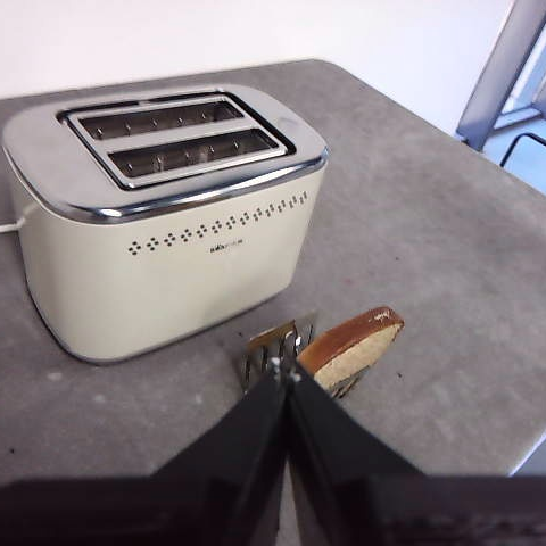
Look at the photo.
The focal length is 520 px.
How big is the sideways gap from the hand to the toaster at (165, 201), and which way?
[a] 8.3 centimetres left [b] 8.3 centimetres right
a
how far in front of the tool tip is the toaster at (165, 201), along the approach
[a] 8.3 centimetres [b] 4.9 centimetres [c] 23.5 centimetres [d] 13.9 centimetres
c
